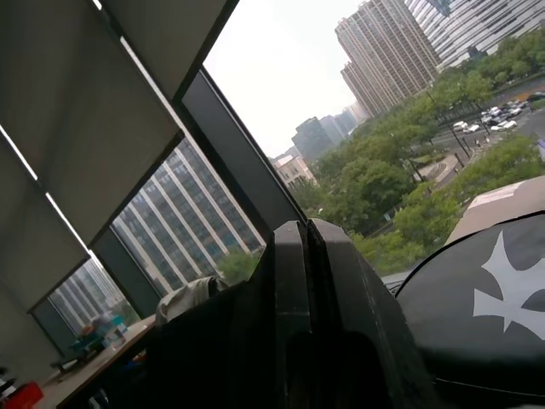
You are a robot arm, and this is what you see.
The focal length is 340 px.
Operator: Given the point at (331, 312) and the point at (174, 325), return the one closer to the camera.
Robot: point at (331, 312)
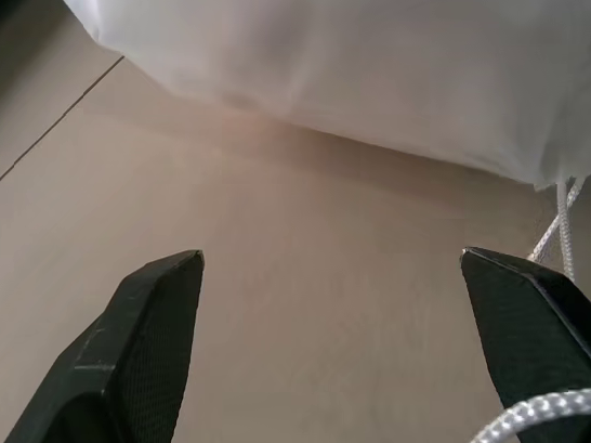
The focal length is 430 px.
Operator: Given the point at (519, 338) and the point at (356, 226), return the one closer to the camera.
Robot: point at (519, 338)
